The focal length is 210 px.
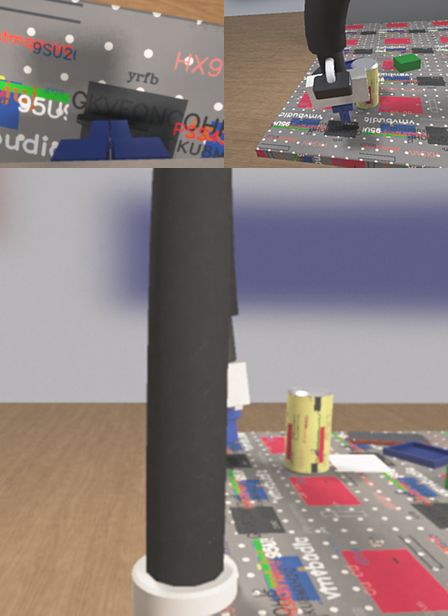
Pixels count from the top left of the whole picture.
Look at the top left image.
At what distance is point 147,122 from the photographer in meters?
0.17

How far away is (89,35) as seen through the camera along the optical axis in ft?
0.51

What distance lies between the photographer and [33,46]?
6.28 inches

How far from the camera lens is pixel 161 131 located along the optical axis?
0.17 metres

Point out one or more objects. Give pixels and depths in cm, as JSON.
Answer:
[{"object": "plug", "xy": [90, 117], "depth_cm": 16.4}]

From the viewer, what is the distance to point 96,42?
156mm

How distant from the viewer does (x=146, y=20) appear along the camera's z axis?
149 mm

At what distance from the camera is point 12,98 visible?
0.17 metres
